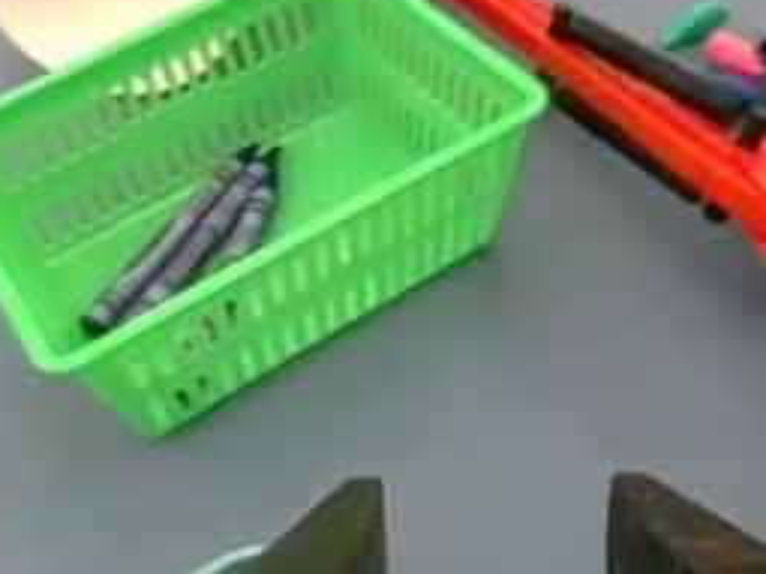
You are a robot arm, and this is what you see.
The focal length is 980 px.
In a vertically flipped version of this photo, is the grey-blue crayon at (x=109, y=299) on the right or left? left
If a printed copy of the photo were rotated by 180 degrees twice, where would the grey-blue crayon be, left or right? left
